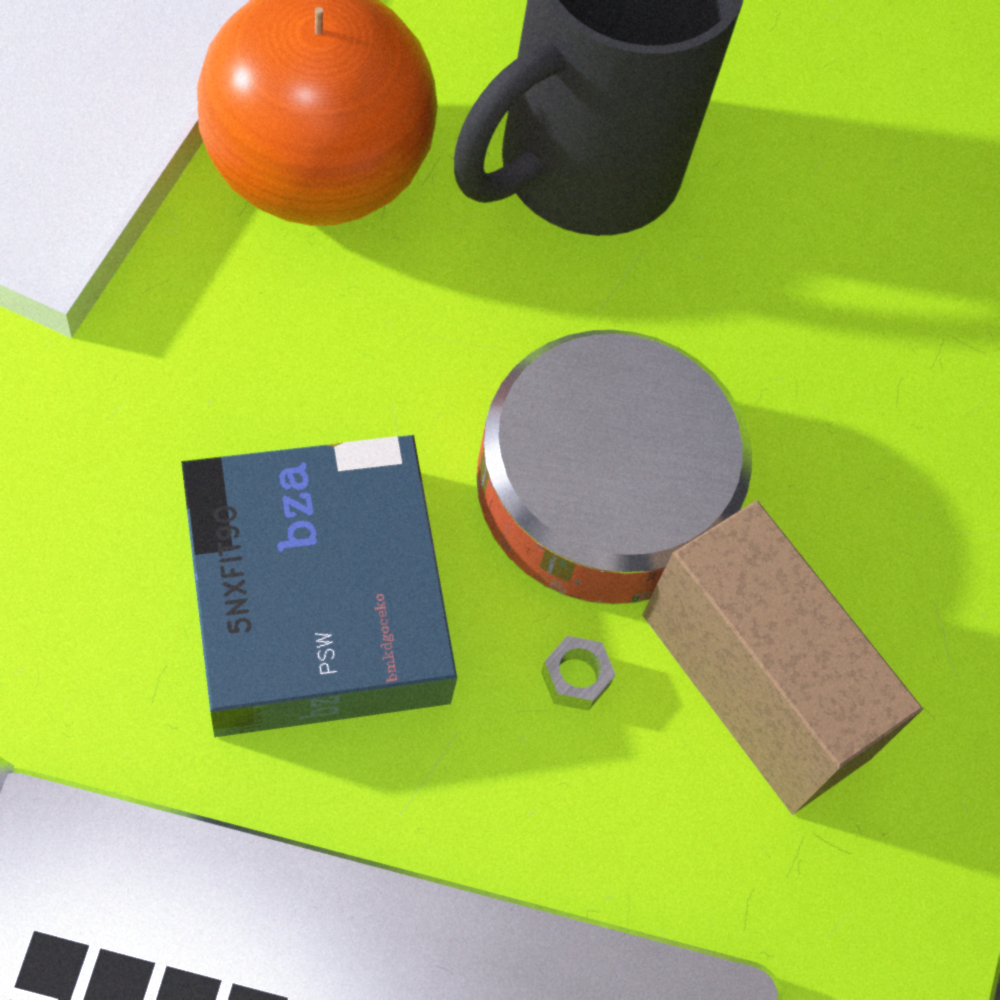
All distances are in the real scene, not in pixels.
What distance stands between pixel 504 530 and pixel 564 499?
0.024m

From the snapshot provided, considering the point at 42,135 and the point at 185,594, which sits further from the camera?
the point at 42,135

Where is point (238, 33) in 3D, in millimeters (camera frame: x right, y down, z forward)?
(-83, -148, 550)

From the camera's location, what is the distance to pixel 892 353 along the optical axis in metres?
0.604

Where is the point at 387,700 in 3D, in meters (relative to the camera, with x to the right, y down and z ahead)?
(-0.034, 0.060, 0.517)

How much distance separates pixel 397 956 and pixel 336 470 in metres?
0.147

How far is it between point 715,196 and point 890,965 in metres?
0.274

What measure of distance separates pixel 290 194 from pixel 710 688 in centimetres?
20.7

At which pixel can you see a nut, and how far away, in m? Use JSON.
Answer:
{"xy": [587, 655], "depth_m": 0.538}

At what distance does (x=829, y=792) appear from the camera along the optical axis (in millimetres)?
534

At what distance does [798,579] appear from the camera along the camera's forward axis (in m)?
0.505

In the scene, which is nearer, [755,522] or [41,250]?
[755,522]

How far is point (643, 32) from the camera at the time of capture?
60.5 cm

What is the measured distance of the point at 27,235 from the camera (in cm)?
58.4

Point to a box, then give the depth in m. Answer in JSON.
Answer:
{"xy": [777, 656], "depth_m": 0.494}

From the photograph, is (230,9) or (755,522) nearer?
(755,522)

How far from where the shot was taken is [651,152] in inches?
22.47

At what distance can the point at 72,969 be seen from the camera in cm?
47.6

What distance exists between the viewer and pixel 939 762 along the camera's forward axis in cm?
54.1
